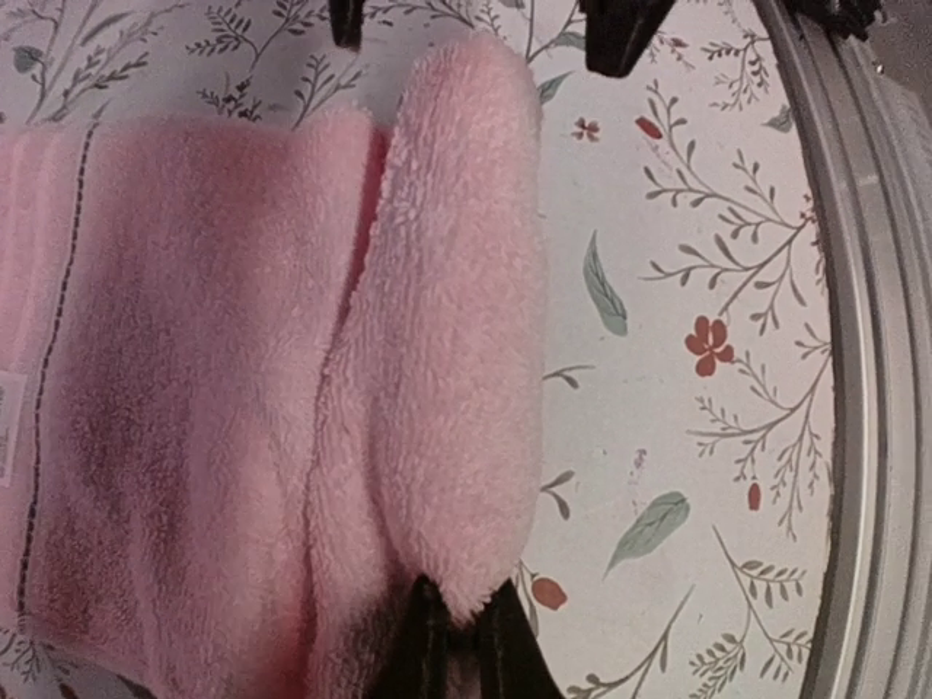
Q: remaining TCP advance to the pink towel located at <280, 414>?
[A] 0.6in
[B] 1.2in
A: [A] 0.6in
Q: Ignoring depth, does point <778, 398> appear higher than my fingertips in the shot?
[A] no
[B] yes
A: [B] yes
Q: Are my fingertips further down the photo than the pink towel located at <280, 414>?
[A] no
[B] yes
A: [B] yes
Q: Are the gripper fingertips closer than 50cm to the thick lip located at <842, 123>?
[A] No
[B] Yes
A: [B] Yes
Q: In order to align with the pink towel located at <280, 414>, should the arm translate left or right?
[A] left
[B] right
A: [A] left
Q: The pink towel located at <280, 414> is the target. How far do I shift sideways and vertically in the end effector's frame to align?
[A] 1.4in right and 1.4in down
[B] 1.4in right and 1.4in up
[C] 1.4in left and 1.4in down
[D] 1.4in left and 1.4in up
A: [D] 1.4in left and 1.4in up
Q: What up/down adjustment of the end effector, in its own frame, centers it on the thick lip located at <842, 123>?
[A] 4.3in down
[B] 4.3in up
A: [B] 4.3in up
